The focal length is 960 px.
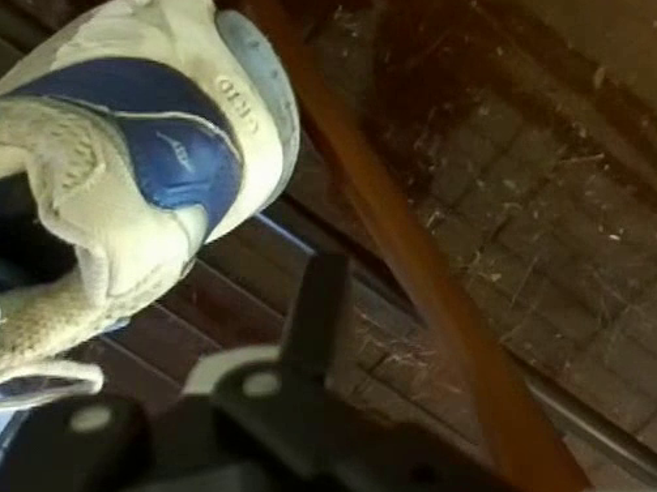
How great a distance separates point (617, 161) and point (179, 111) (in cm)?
26.7

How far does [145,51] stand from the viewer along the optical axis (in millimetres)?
296

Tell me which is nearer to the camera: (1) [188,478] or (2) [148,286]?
(1) [188,478]

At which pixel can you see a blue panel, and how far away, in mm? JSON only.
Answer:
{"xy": [176, 159], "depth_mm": 273}

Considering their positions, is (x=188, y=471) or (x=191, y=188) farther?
(x=191, y=188)

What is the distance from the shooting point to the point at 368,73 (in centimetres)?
48.0

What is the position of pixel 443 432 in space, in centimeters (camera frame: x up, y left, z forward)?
(-11.2, -7.0, 58.2)

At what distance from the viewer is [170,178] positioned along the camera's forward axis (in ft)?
0.888

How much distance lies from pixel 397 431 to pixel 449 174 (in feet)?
1.328

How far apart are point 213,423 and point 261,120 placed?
0.657 ft

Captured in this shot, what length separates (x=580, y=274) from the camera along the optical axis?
0.507 meters

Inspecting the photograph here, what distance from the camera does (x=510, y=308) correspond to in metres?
0.528

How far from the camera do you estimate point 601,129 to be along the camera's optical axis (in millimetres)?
464

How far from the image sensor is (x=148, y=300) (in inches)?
11.10

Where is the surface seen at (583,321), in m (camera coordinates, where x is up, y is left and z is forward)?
(-0.042, -0.140, 0.521)

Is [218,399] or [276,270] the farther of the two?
[276,270]

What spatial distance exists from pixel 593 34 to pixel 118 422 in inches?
14.98

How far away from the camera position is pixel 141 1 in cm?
30.7
